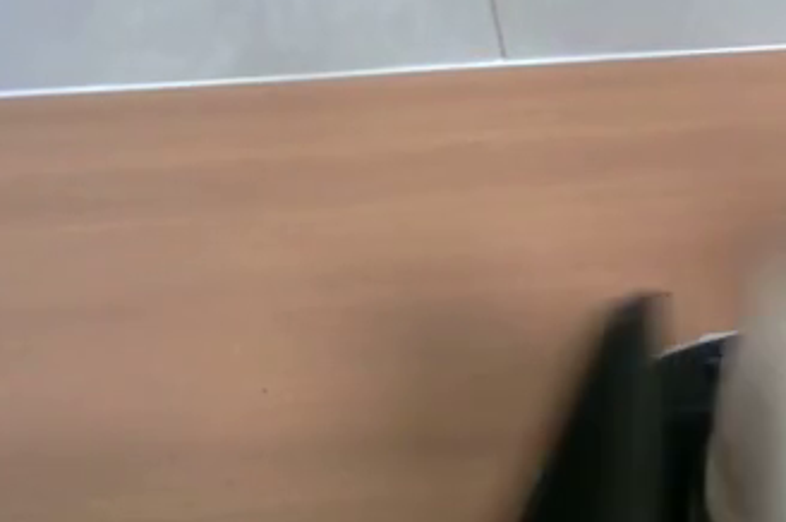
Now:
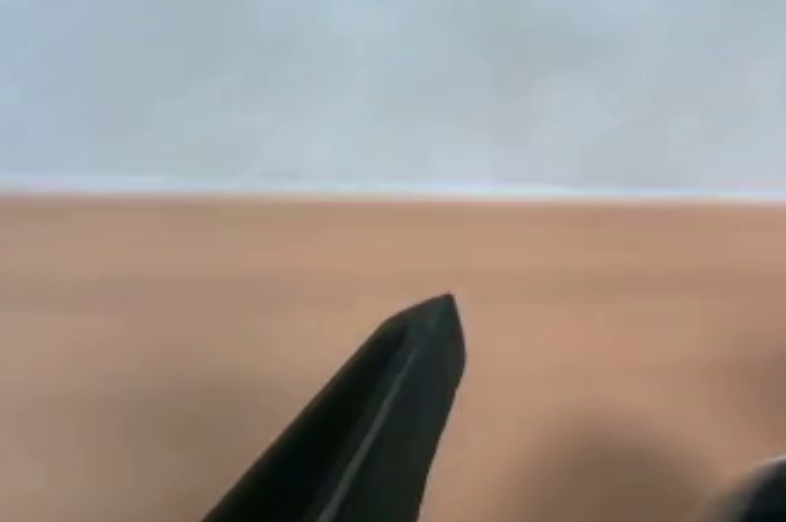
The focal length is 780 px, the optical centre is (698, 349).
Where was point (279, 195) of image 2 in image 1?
[258, 78]
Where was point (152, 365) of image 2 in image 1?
[104, 265]
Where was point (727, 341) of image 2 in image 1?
[752, 213]
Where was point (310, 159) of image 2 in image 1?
[285, 34]
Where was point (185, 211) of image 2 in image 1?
[160, 103]
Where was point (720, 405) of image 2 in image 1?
[734, 289]
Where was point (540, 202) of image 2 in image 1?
[544, 66]
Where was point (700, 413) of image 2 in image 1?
[709, 298]
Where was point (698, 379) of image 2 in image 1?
[711, 259]
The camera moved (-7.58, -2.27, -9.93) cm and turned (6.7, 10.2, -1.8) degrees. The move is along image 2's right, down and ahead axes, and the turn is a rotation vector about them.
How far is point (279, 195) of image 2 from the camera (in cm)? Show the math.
Match in image 1: (258, 78)
Lens distortion: small
Corrected for the turn = (258, 78) rotated by (-6.7, -10.2, 1.8) degrees = (82, 133)
Disparity in x = 82 - 279 = -197 px
Pixels from centre = 82 - 698 = -616 px
Depth = (focal length * move right - pixels from centre * move ahead) / disparity = (780 * (-7.58) - (-616) * (-9.93)) / (-197) = (-5912.4 - 6116.88) / (-197) = -12029.28 / (-197) = 61.1 cm
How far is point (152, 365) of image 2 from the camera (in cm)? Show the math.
Match in image 1: (104, 265)
Lens distortion: too large to triangulate
Estimated depth ≈ 48.0 cm
